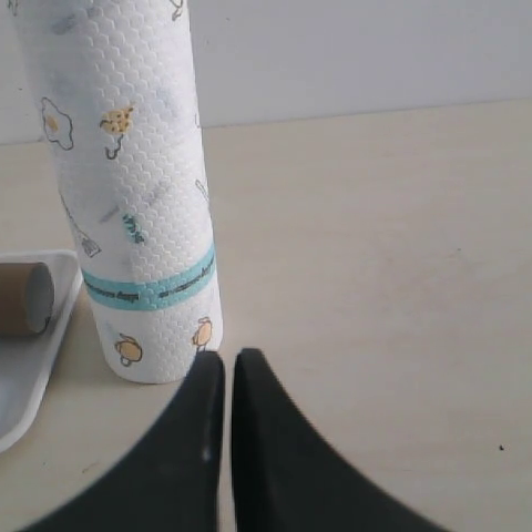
[request] Looking at the image, does the roll seen at [136, 222] sit to the right of the end effector? (yes/no)
[reply] No
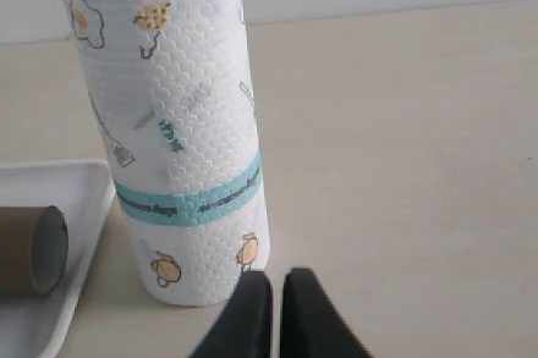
[request] Looking at the image, does the roll seen at [168, 91] sit to the right of the end effector? (yes/no)
[reply] No
